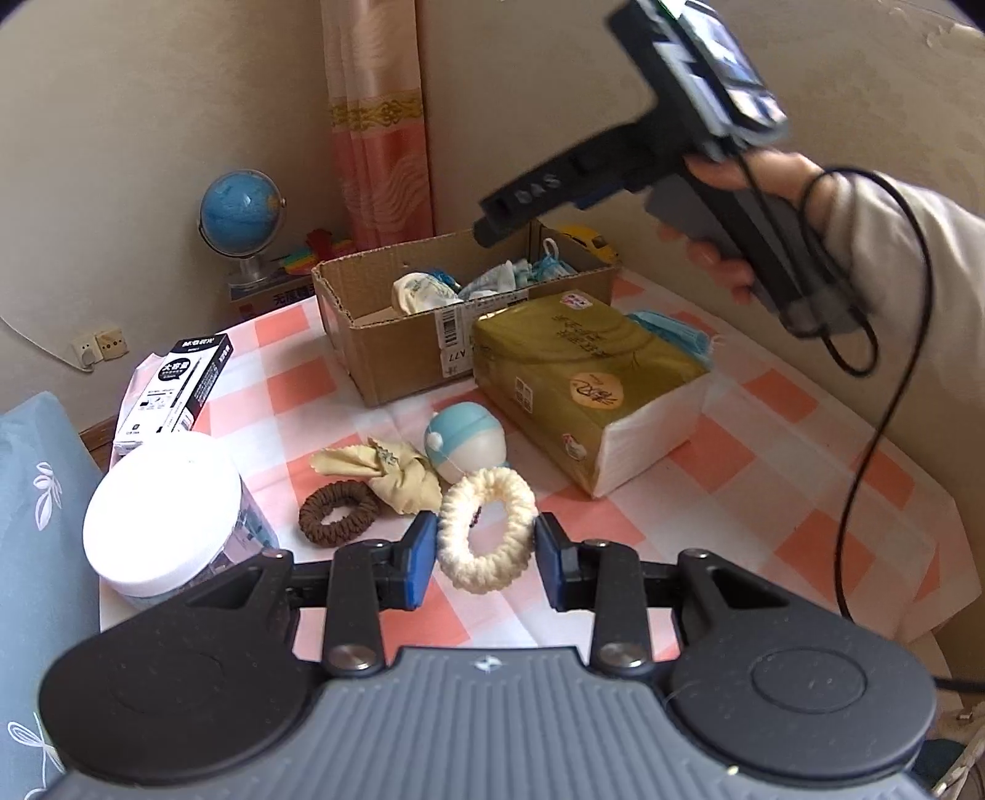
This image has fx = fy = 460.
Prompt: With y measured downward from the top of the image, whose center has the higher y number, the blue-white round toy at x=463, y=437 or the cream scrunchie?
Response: the cream scrunchie

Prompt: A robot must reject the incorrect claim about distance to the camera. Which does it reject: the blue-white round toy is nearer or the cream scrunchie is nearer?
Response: the blue-white round toy is nearer

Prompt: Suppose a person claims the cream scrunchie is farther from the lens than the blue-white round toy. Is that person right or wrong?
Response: wrong

